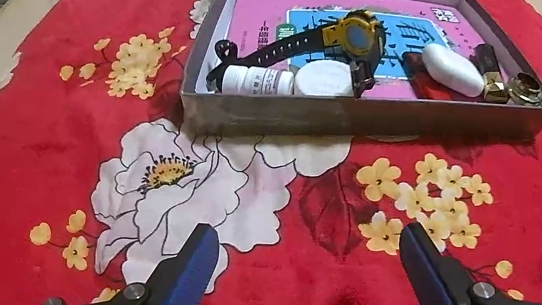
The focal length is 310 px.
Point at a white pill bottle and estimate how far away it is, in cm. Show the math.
Pixel: (254, 81)
Opposite edges: (222, 79), (293, 84)
Apparent size = sqrt((293 - 222)^2 + (84 - 79)^2) = 71 px
Actual size: about 4.9 cm
Distance from the camera = focal length * actual size / apparent size = 310 * 4.9 / 71 = 21.4 cm
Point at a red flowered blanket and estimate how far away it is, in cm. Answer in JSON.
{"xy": [63, 147], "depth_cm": 18.2}
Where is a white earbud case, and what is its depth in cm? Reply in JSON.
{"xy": [453, 71], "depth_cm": 22.2}
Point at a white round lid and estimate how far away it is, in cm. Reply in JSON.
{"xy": [322, 84], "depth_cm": 21.2}
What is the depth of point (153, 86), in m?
0.235
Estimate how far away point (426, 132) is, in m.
0.220
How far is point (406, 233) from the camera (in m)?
0.111
